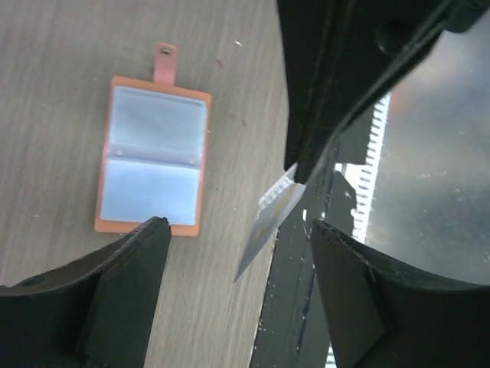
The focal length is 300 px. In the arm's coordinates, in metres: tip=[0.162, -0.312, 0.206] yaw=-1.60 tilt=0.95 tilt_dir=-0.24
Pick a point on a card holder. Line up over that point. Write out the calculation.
Card holder: pixel (153, 161)
Going straight down, the gripper lands at: (191, 209)
Error right in the image ≈ -0.039 m
Error up in the image ≈ 0.050 m
Image right, in the arm's axes = (cos(yaw), sin(yaw)) = (cos(-1.60), sin(-1.60)) = (-0.029, -1.000)
Image up, in the arm's axes = (-sin(yaw), cos(yaw)) = (1.000, -0.029)
Move = error right × image right + error up × image up = -0.039 × (-0.029, -1.000) + 0.050 × (1.000, -0.029) = (0.051, 0.038) m
Goal = tip + move = (0.162, -0.312) + (0.051, 0.038) = (0.213, -0.274) m
Distance to move = √(0.051² + 0.038²) = 0.064 m
Lined up already (within 0.02 m)? 0.064 ≥ 0.02, so no
